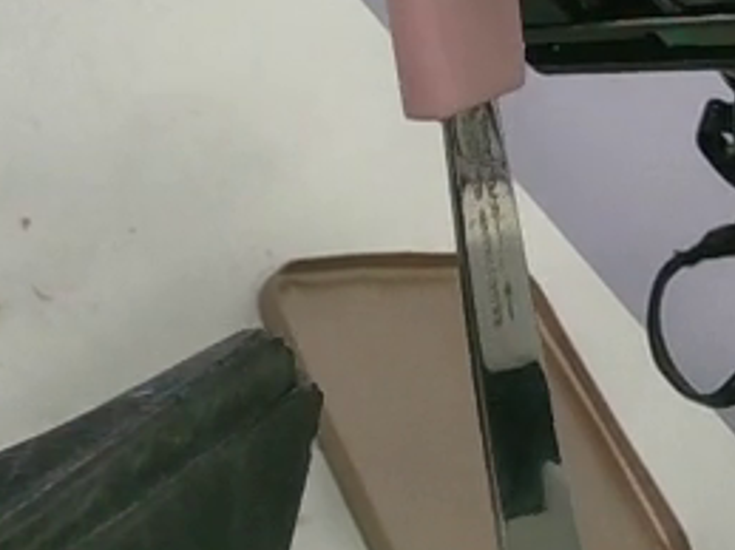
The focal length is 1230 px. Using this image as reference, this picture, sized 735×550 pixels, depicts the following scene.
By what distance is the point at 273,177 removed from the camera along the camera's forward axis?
0.57 meters

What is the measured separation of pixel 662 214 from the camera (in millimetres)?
740

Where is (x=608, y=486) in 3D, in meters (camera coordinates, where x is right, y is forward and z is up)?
(0.119, 0.602, -0.105)

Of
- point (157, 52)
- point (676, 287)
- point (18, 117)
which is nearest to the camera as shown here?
point (18, 117)

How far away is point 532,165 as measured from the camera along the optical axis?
0.76 metres

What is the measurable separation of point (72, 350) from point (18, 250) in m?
0.04

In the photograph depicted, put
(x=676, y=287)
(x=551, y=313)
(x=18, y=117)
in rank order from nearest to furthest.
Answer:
(x=18, y=117) < (x=551, y=313) < (x=676, y=287)

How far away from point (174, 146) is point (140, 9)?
7.8cm

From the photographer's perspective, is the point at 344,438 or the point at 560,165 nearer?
the point at 344,438

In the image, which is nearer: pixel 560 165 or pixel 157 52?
pixel 157 52

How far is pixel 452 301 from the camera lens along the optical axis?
1.969ft

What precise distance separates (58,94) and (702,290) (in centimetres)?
40.7

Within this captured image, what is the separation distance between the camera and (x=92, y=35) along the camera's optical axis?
21.35 inches

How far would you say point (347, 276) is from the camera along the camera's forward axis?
0.56 meters

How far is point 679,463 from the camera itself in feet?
2.15

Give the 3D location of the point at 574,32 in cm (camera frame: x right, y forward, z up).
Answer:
(2.9, 16.9, 3.4)

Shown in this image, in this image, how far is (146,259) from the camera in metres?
0.49

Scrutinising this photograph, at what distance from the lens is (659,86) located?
2.356 feet

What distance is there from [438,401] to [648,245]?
0.26 m

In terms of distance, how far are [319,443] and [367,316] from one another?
0.262 feet

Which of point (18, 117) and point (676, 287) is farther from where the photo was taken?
point (676, 287)

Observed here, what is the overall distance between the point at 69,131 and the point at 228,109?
91 mm

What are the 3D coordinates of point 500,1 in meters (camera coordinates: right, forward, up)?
(0.014, 0.128, 0.029)
